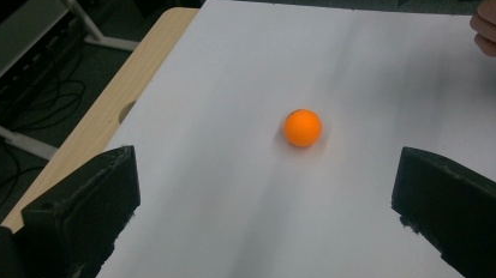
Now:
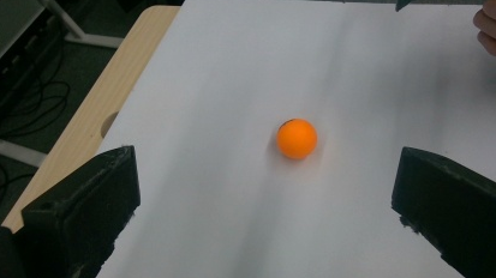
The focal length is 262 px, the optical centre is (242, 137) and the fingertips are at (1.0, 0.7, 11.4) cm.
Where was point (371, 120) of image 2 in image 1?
[374, 115]
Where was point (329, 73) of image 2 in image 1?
[336, 71]
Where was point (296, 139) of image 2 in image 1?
[302, 128]
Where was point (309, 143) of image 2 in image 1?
[314, 132]
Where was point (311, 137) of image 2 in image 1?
[316, 126]
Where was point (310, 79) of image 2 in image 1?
[318, 76]
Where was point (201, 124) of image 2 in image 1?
[211, 115]
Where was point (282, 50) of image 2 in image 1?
[293, 50]
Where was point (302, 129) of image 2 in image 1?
[308, 119]
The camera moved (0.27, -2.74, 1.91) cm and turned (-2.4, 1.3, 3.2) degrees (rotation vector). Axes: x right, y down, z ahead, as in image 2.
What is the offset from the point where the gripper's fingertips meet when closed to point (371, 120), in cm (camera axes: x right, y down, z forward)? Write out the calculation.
In image 1: (374, 115)
Lens distortion: small
Corrected for the turn = (374, 115) rotated by (2.4, -1.3, -3.2) degrees = (366, 97)
Disparity in y = 97 - 120 = -23 px
Pixels from centre = 97 - 137 = -40 px
Depth = (focal length * move down - pixels from centre * move ahead) / disparity = (262 * (-2.74) - (-40) * 1.91) / (-23) = (-717.88 - (-76.4)) / (-23) = -641.48 / (-23) = 27.9 cm
Right of the camera ~ 13.9 cm
Down from the camera ~ -1.9 cm
Offset = (right, down, depth) - fingertips = (13.9, -1.9, 27.9) - (1.0, 0.7, 11.4) = (12.9, -2.6, 16.5) cm
If I closed now, would that point be between the fingertips? no
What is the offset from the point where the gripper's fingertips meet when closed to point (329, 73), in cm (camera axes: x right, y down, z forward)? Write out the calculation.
In image 1: (336, 71)
Lens distortion: small
Corrected for the turn = (336, 71) rotated by (2.4, -1.3, -3.2) degrees = (326, 55)
Disparity in y = 55 - 73 = -18 px
Pixels from centre = 55 - 137 = -82 px
Depth = (focal length * move down - pixels from centre * move ahead) / disparity = (262 * (-2.74) - (-82) * 1.91) / (-18) = (-717.88 - (-156.62)) / (-18) = -561.26 / (-18) = 31.2 cm
Right of the camera = (x - centre x) * depth / focal length = (329 - 242) * 31.2 / 262 = 10.4 cm
Down from the camera = (y - centre y) * depth / focal length = (73 - 137) * 31.2 / 262 = -7.6 cm
Offset = (right, down, depth) - fingertips = (10.4, -7.6, 31.2) - (1.0, 0.7, 11.4) = (9.4, -8.3, 19.8) cm
If I closed now, would that point be between the fingertips? no
